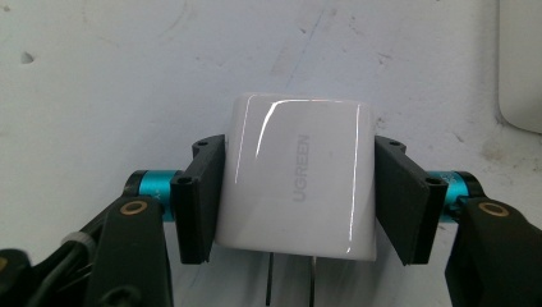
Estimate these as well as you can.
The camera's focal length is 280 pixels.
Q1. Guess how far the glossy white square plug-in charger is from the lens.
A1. 2.8 in.

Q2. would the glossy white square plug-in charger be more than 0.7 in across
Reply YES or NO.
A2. YES.

